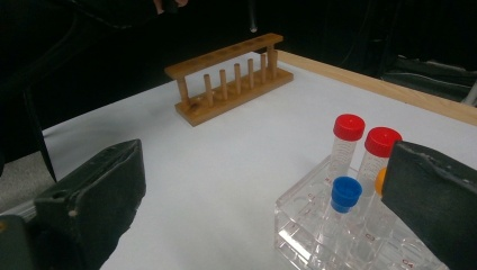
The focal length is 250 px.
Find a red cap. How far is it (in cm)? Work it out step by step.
Pixel: (348, 129)
Opposite edges: (336, 124), (362, 130)
Size in the image = √((362 − 336)² + (130 − 124)²) = 27 px
Actual size ≈ 1.8 cm
Depth = focal length × actual size / size in the image = 250 × 1.8 / 27 = 16.7 cm
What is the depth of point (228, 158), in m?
0.344
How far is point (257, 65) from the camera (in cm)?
58.8
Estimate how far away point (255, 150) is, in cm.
35.2
